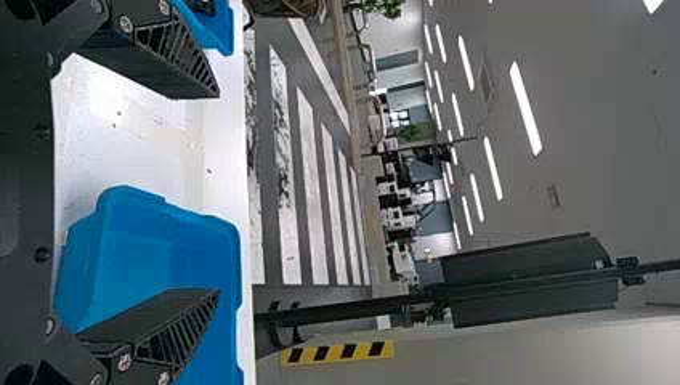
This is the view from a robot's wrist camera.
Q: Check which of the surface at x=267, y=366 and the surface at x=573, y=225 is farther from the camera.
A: The surface at x=573, y=225.
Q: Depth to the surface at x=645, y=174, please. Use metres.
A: Around 2.50 m.
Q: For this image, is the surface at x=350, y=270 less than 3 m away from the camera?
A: No.
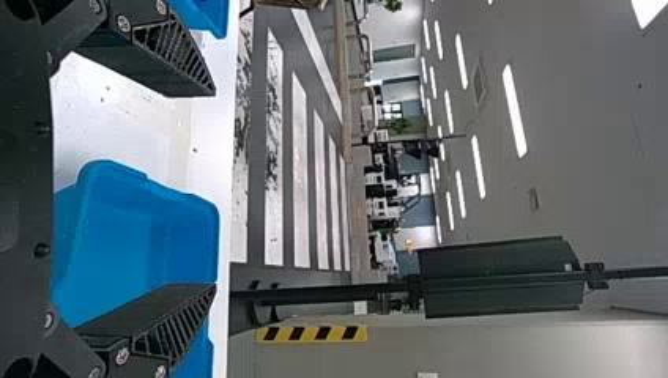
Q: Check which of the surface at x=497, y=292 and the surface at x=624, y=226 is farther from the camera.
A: The surface at x=624, y=226.
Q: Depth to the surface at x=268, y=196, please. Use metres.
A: Around 2.92 m.
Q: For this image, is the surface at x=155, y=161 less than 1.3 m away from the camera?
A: Yes.
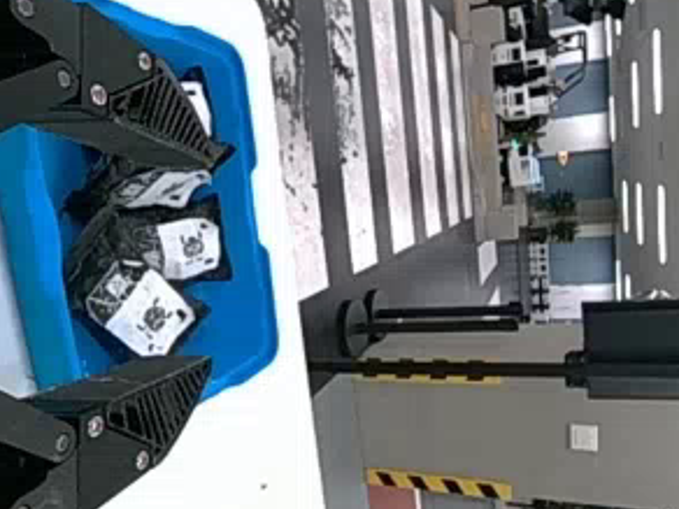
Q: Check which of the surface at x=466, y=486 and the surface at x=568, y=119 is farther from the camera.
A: The surface at x=568, y=119.
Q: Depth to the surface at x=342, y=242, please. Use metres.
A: Around 2.74 m.
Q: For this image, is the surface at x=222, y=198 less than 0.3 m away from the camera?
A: No.
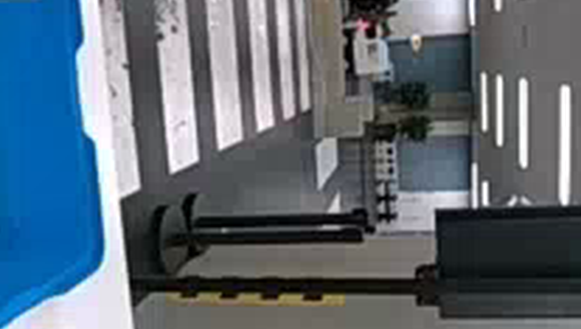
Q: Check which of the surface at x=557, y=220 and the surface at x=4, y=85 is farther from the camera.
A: The surface at x=557, y=220.
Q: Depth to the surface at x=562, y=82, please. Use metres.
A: Around 6.28 m.
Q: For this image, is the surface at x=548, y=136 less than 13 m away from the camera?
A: Yes.
